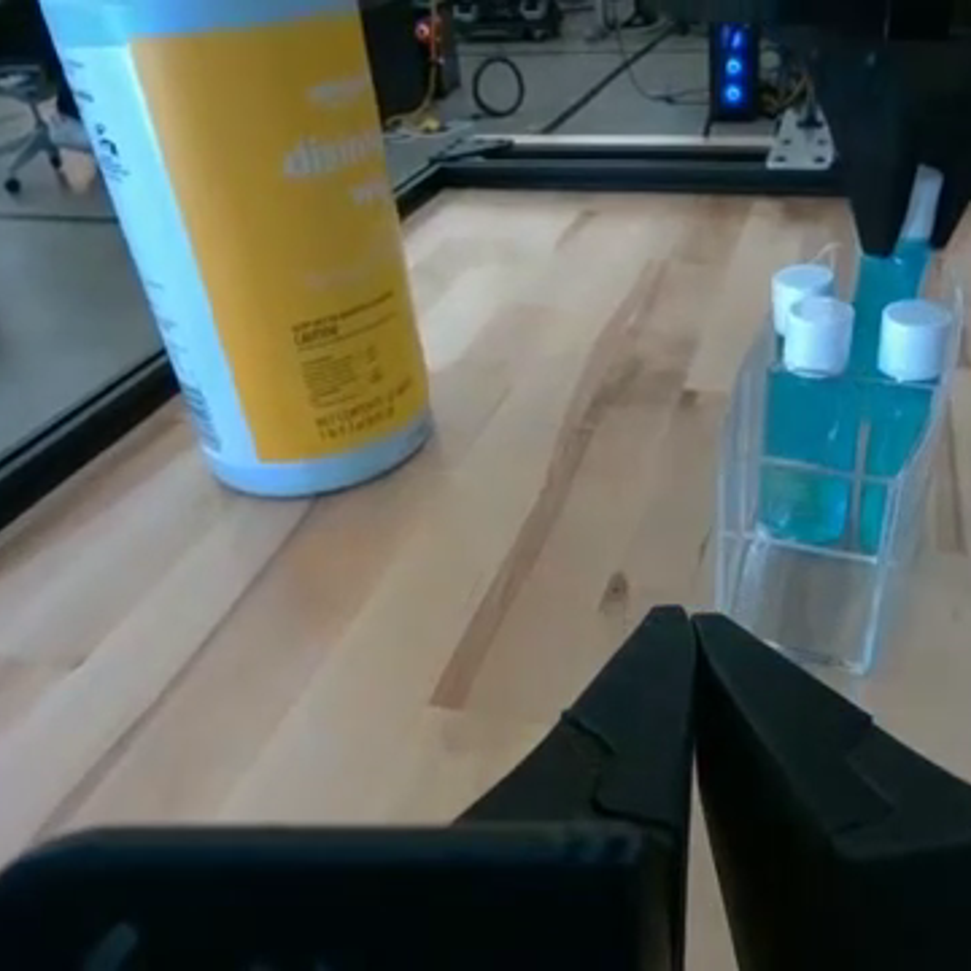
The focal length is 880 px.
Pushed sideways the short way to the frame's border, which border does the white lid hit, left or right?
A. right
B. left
A.
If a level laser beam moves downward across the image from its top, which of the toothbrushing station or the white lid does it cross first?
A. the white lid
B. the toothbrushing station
A.
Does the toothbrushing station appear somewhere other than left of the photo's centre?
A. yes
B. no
A.
